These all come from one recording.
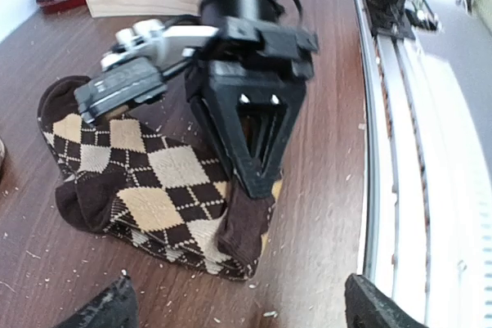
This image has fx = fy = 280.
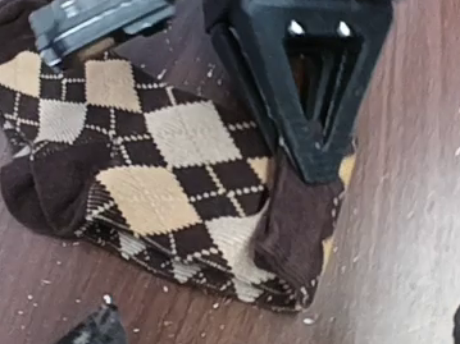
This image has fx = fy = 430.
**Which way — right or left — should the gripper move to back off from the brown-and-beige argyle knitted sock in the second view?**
right

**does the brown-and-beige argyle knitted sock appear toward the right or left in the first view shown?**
left

